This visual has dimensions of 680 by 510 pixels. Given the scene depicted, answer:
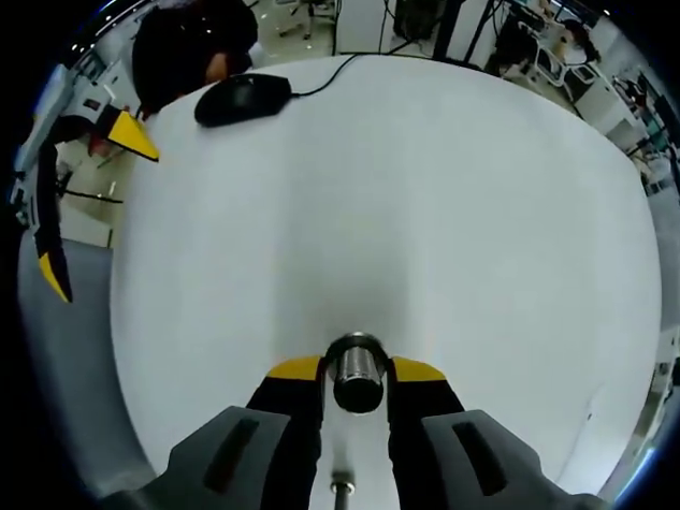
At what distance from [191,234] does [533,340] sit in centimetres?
30.1

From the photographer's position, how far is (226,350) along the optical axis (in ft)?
0.469

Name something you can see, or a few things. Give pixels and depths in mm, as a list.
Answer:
- large bolt (356,374): 78 mm

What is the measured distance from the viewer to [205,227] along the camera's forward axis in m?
0.164

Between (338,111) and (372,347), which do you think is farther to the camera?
(338,111)

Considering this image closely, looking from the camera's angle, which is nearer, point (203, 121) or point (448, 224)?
point (448, 224)

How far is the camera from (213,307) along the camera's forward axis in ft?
0.492

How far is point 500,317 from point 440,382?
100 millimetres

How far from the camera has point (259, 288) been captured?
151 millimetres

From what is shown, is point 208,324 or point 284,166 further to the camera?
point 284,166

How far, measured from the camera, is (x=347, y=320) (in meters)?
0.143

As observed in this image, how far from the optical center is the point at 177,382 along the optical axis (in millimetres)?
138

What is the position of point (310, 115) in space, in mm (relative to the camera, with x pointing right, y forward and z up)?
(-28, 180, 128)

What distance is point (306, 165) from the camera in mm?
168

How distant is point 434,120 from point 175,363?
1.044ft

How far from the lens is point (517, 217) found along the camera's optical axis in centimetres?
14.9

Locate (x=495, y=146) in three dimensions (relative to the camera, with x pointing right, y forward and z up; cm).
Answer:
(15.0, 16.4, 10.7)

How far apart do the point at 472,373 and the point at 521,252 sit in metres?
0.104
